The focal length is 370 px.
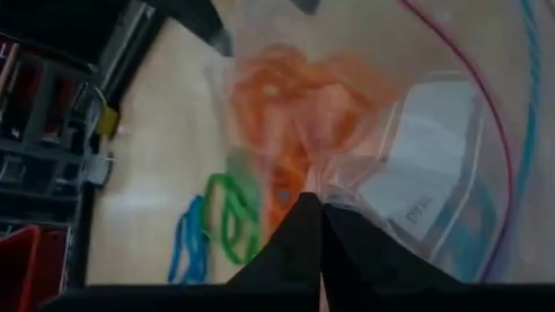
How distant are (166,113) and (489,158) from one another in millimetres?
381

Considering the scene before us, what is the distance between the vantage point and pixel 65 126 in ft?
11.727

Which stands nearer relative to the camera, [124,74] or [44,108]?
[124,74]

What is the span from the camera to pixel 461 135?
0.483 feet

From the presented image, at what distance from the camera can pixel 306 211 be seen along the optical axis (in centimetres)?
9.1

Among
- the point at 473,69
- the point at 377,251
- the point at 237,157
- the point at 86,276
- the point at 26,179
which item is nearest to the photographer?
the point at 377,251

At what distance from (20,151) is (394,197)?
366.4cm

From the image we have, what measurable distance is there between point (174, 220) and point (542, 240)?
299mm

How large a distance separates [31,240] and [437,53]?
1365 millimetres

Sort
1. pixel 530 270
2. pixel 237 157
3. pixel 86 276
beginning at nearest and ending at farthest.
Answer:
1. pixel 530 270
2. pixel 237 157
3. pixel 86 276

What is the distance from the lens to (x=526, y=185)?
124mm

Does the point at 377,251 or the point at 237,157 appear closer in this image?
the point at 377,251

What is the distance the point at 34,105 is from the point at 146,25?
3343 mm

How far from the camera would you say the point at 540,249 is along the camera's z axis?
11.7 centimetres

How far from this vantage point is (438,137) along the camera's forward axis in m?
0.155

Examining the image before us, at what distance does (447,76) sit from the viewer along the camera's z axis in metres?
0.159

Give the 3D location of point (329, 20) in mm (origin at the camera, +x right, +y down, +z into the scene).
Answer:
(34, -88, 234)

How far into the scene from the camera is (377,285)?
5.9 centimetres

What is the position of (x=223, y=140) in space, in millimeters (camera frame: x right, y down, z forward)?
(-45, -14, 311)

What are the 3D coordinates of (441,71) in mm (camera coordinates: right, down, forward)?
(75, -38, 161)

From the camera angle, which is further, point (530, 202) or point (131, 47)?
point (131, 47)

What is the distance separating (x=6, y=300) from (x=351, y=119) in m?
1.477

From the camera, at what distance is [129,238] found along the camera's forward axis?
44.0 centimetres
